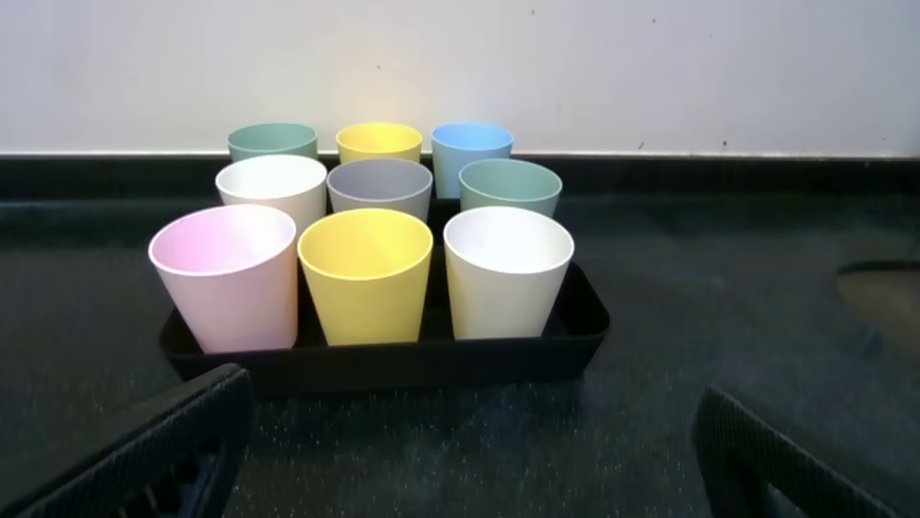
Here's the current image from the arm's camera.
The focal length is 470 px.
Question: In the wrist camera image, does the pink cup at column 222, row 252 need to be moved right or left to be at the yellow cup at column 365, row 245?
Answer: right

Question: Does the yellow cup at column 365, row 245 come in narrower than 1 in? (Y/N)
Answer: N

Question: To land on the pink cup at column 222, row 252, should the black tray at column 314, row 367 move up or down on screen?
Answer: up

